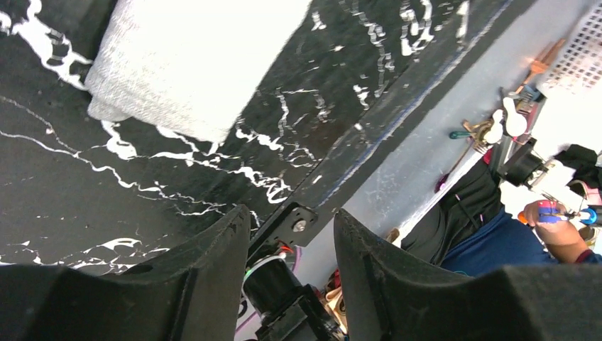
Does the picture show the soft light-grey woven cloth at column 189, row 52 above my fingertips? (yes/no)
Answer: Yes.
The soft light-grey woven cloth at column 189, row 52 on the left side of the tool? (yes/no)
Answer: Yes.
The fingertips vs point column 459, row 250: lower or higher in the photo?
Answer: Higher.
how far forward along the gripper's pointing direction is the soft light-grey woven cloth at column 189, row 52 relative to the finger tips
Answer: 65 mm.
